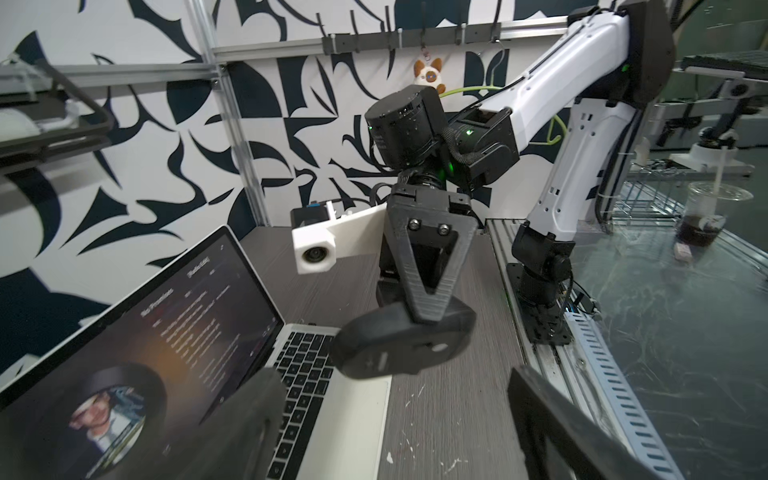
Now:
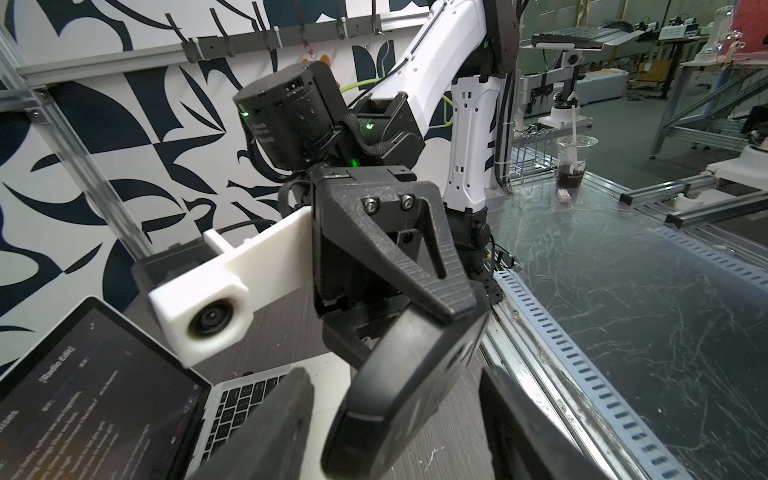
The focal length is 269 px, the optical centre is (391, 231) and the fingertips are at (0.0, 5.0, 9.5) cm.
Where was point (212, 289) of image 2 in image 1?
[317, 239]
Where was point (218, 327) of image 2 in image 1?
[317, 259]
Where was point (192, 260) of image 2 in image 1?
[315, 217]
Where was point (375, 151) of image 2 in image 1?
[464, 159]
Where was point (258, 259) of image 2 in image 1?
[347, 230]
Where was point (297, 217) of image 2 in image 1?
[377, 209]
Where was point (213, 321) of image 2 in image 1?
[316, 256]
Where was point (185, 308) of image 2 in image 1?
[304, 244]
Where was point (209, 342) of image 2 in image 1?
[311, 265]
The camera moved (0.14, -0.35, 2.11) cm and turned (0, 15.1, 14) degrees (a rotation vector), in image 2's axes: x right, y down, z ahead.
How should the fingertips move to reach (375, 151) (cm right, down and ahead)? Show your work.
Same point in image 1: (464, 159)
Lens distortion: small
Corrected for the turn = (464, 159) rotated by (0, -15.1, -14) degrees = (373, 154)
Parallax in y = 154 - 151 = 3 px, too small to triangulate
Estimated depth ≈ 23.1 cm
Right of the camera ≈ -1.3 cm
Down from the camera ≈ -6.5 cm
From the fingertips = (right, down, depth) - fingertips = (-1.3, -6.5, 23.1) - (0.0, 5.0, 9.5) = (-1.3, -11.5, 13.6) cm
Between the fingers? no
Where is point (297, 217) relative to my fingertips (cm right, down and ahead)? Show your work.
Same point in image 1: (377, 209)
Lens distortion: small
Corrected for the turn = (377, 209) rotated by (0, -15.1, -14) degrees = (299, 221)
Parallax in y = 221 - 217 = 4 px, too small to triangulate
Estimated depth ≈ 14.3 cm
Right of the camera = (x - centre x) × depth / focal length = (297 - 391) × 14.3 / 269 = -5.0 cm
Down from the camera = (y - centre y) × depth / focal length = (217 - 231) × 14.3 / 269 = -0.7 cm
From the fingertips = (right, down, depth) - fingertips = (-5.0, -0.7, 14.3) - (0.0, 5.0, 9.5) = (-5.0, -5.7, 4.8) cm
Between the fingers? no
